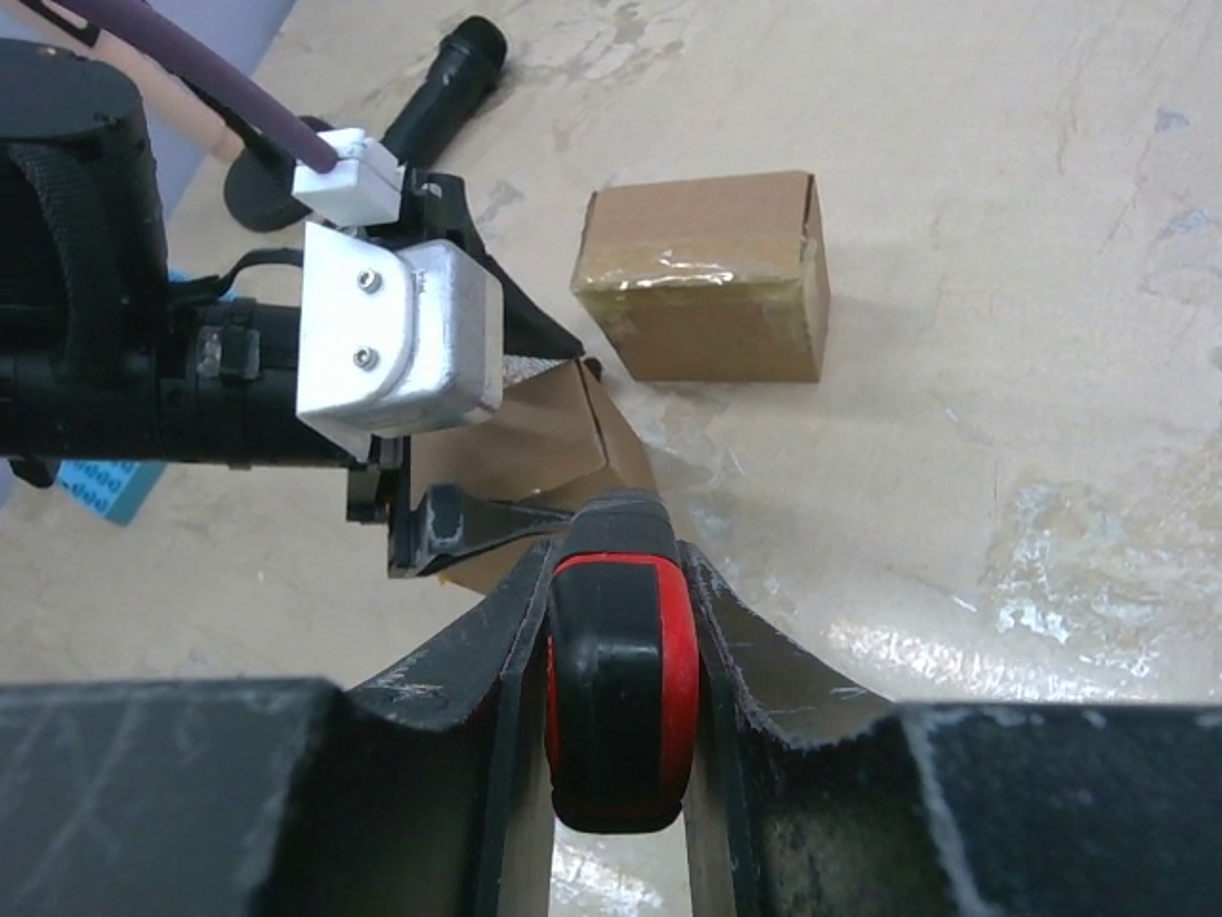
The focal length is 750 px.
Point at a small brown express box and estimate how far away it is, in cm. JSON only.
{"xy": [701, 276], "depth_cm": 34.6}
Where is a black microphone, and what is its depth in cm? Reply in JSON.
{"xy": [464, 75], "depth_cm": 56.9}
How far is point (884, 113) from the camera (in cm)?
47.4
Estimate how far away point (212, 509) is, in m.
0.52
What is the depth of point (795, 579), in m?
0.38
